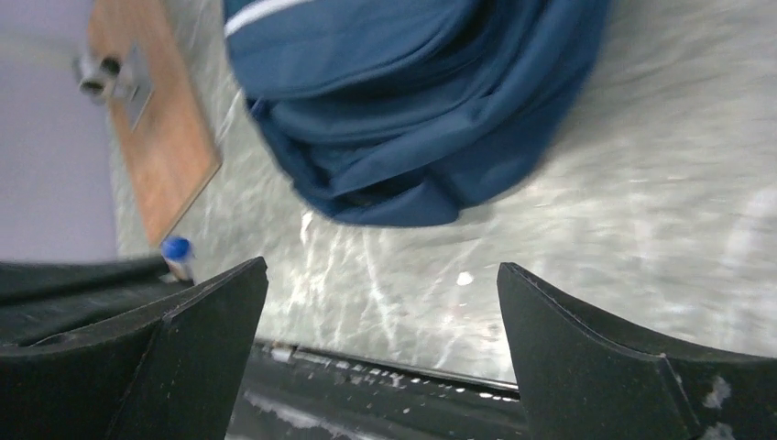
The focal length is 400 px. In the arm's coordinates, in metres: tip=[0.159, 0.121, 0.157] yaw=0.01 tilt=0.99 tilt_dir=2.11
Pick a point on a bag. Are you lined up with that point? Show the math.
Bag: pixel (411, 93)
Going straight down, the gripper lands at: (522, 236)
Offset right in the picture ≈ -0.039 m
Offset up in the picture ≈ 0.084 m
Picture right, in the arm's axes = (cos(yaw), sin(yaw)) = (cos(0.01), sin(0.01)) = (1.000, 0.010)
Picture up, in the arm's axes = (-sin(yaw), cos(yaw)) = (-0.010, 1.000)
Move = offset right · picture right + offset up · picture up = -0.039 · (1.000, 0.010) + 0.084 · (-0.010, 1.000) = (-0.040, 0.084) m
Goal = tip + move = (0.159, 0.121) + (-0.040, 0.084) = (0.119, 0.205) m
Distance to move = √((-0.040)² + 0.084²) = 0.093 m
Lined up (within 0.02 m)? 0.093 ≥ 0.02, so no
